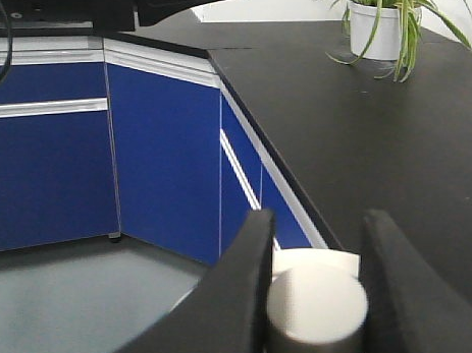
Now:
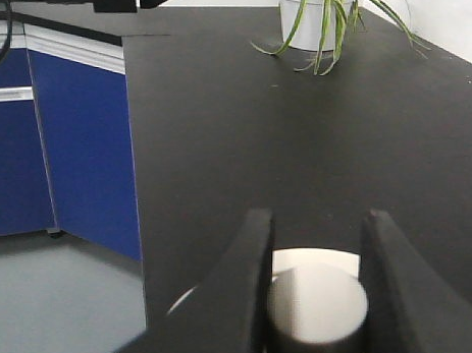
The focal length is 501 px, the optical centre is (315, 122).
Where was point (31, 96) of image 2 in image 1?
[105, 106]
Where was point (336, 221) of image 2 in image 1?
out of view
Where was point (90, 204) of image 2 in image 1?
[156, 209]
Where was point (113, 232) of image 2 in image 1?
[179, 235]
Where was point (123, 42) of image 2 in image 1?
[211, 54]
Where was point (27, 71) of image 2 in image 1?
[103, 83]
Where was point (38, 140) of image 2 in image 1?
[108, 148]
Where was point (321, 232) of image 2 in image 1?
[469, 214]
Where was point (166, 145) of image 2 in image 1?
[302, 144]
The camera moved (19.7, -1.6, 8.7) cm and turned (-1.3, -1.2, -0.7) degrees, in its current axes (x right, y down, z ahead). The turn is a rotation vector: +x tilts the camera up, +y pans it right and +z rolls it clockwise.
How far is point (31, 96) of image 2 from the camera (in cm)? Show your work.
Same point in image 1: (105, 106)
Lens distortion: small
Corrected for the turn = (105, 106) rotated by (1.3, 1.2, 0.7) degrees = (117, 92)
Parallax in x = 117 - 31 = 86 px
Pixels from centre = 117 - 315 = -198 px
Depth = (focal length * move right - pixels from centre * move ahead) / parallax = (501 * 19.7 - (-198) * 8.7) / 86 = (9869.7 - (-1722.6)) / 86 = 11592.3 / 86 = 134.8 cm
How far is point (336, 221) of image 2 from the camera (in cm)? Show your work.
Same point in image 1: out of view, so can't triangulate
Estimated depth ≈ 56.3 cm
